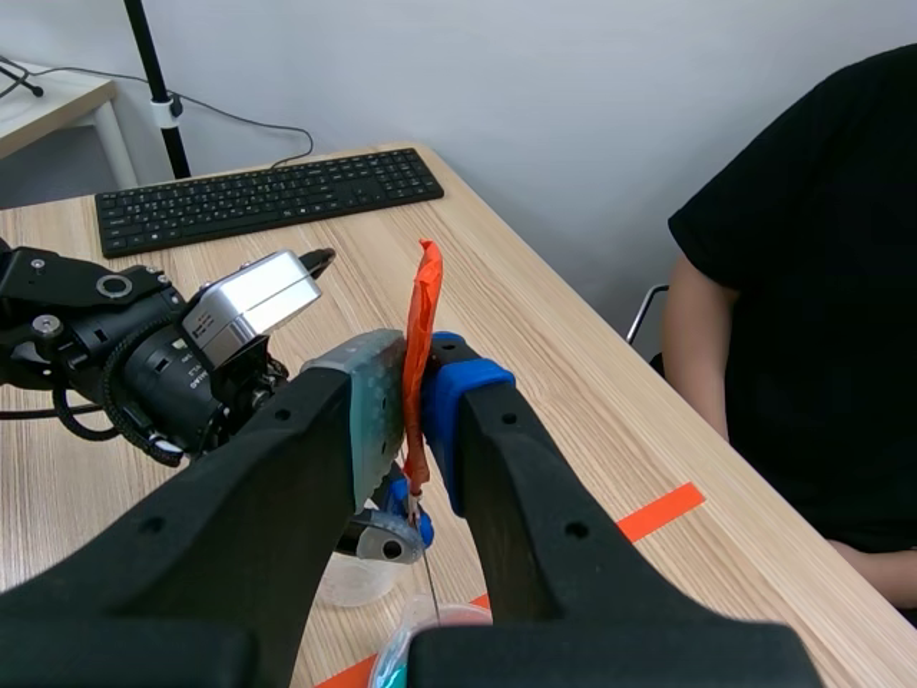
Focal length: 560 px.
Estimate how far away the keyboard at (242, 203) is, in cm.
68.9
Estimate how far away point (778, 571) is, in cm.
43.8
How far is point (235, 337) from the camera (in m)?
0.213
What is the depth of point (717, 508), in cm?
47.2
